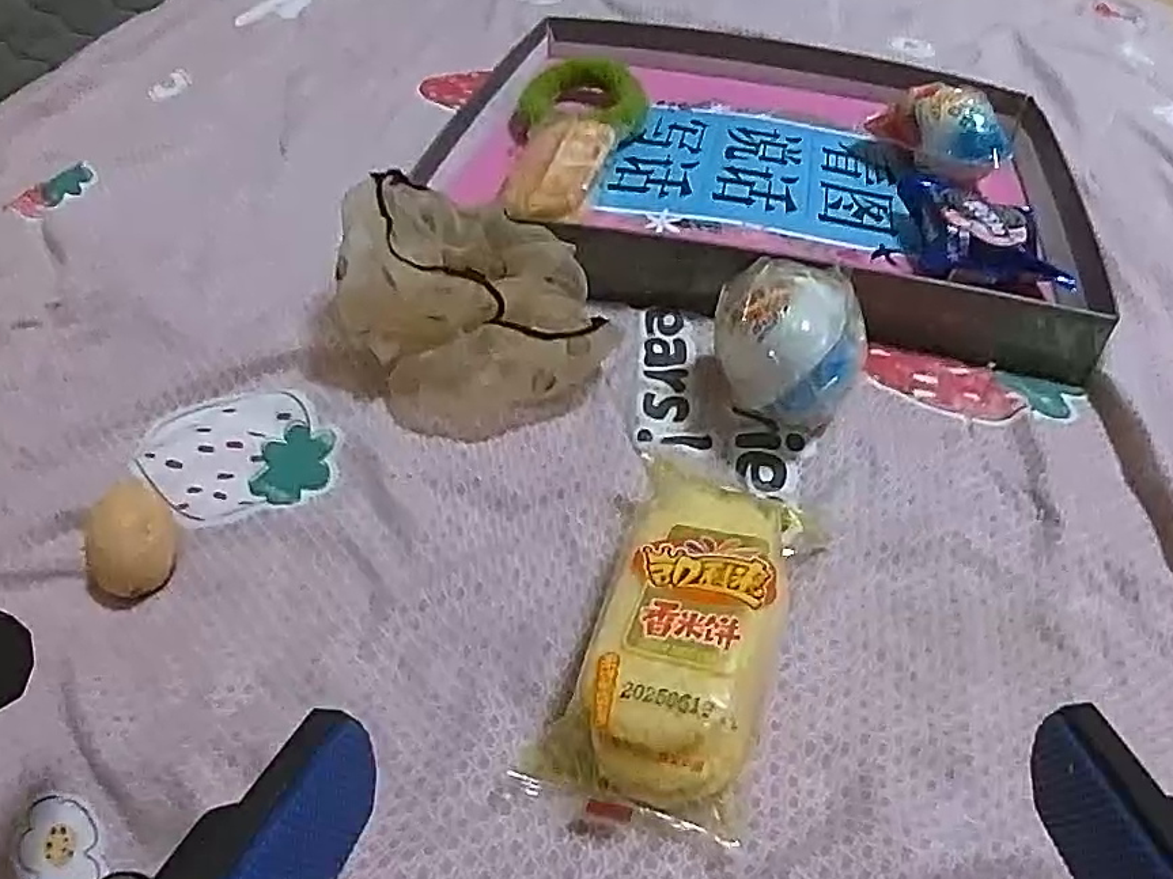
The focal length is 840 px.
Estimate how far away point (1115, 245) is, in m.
0.398
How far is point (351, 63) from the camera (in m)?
0.455
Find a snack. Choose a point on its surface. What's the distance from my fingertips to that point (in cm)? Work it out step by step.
Where the fingertips would meet: at (715, 708), depth ≈ 12.9 cm
Snack: at (684, 651), depth ≈ 18.9 cm
Forward = object depth − fingertip depth = 18.9 − 12.9 = 6.0 cm
Right of the fingertips ≈ -0.7 cm
Down from the fingertips ≈ 0.3 cm
Straight-line distance = √(forward² + right² + down²) = √(6.0² + (-0.7)² + 0.3²) = 6.0 cm
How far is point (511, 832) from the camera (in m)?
0.177
